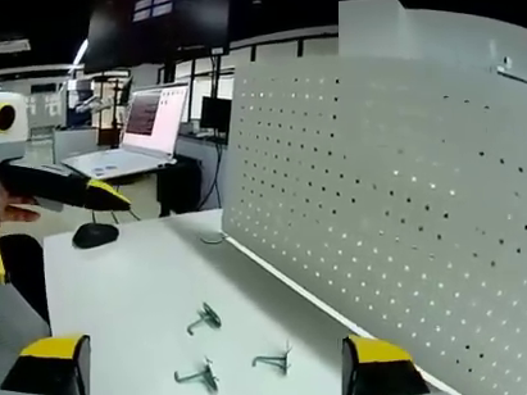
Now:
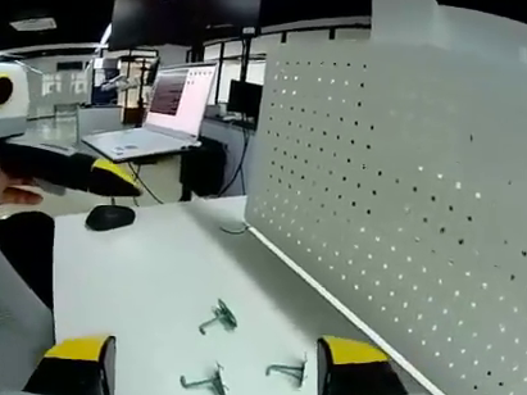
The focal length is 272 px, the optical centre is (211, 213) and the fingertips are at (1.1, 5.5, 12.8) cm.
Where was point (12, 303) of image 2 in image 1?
[13, 315]
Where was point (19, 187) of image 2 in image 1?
[18, 206]
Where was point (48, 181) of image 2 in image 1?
[47, 199]
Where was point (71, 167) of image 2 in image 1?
[68, 186]
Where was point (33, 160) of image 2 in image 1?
[33, 181]
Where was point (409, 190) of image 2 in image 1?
[385, 194]
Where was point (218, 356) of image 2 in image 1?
[207, 352]
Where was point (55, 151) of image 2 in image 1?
[53, 172]
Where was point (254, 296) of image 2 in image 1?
[236, 298]
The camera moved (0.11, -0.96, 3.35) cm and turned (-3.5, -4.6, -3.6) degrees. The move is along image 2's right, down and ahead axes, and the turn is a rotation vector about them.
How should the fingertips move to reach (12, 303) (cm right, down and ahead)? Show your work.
Match in image 1: (13, 315)
Lens distortion: too large to triangulate
Estimated depth ≈ 23.4 cm
Right of the camera ≈ -22.5 cm
Down from the camera ≈ 10.1 cm
Offset = (right, down, depth) − fingertips = (-22.5, 10.1, 23.4) − (1.1, 5.5, 12.8) = (-23.6, 4.6, 10.6) cm
If I closed now, would that point be between the fingertips? no
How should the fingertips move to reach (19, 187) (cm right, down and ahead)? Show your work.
Match in image 1: (18, 206)
Lens distortion: too large to triangulate
Estimated depth ≈ 21.1 cm
Right of the camera ≈ -18.2 cm
Down from the camera ≈ -2.5 cm
Offset = (right, down, depth) − fingertips = (-18.2, -2.5, 21.1) − (1.1, 5.5, 12.8) = (-19.3, -8.0, 8.3) cm
If I closed now, would that point be between the fingertips? no
